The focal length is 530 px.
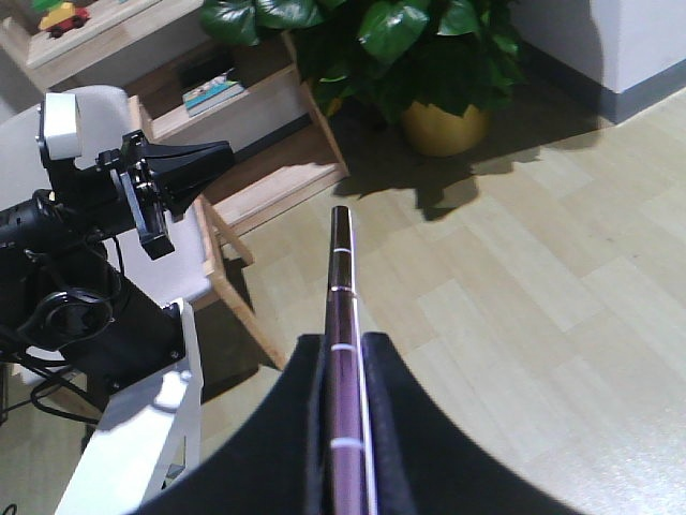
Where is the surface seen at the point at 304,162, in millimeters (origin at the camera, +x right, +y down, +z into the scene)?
(-128, -286, 1876)

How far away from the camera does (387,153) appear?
1.864 meters

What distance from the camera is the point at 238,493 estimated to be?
6.1 cm

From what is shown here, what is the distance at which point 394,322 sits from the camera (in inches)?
55.67

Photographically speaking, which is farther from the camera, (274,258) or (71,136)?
(274,258)

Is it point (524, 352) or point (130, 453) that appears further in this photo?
point (524, 352)

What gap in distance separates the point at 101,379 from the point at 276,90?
148.0cm

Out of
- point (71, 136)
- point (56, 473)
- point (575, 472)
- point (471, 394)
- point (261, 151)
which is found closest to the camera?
point (71, 136)

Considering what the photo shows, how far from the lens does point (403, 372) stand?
0.318ft

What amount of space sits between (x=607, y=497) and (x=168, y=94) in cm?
151.0

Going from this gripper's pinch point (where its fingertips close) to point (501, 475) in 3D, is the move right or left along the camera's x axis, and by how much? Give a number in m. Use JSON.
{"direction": "right", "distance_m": 0.020}

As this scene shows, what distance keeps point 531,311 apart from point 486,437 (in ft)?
1.086

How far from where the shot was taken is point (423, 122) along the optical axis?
1.645 metres

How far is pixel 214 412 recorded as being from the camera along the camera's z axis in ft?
4.687

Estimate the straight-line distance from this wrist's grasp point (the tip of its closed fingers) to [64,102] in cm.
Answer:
37.6

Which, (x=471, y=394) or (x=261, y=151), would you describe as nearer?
(x=471, y=394)

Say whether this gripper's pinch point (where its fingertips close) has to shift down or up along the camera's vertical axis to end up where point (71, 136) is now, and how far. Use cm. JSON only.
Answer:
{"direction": "up", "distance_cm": 11.0}

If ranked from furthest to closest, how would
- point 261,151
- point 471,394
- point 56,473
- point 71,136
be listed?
point 261,151, point 56,473, point 471,394, point 71,136

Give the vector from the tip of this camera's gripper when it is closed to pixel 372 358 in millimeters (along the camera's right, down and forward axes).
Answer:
(6, -8, -19)

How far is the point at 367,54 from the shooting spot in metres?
1.262

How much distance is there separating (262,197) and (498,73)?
882 mm

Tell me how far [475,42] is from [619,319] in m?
0.725

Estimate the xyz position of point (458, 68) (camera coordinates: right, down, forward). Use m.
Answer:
(0.291, -0.437, 1.325)

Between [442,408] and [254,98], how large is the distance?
1213 mm

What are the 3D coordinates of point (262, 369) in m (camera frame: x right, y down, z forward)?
(-0.219, 0.349, 1.472)

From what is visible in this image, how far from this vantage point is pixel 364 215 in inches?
67.33

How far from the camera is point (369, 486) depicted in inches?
3.13
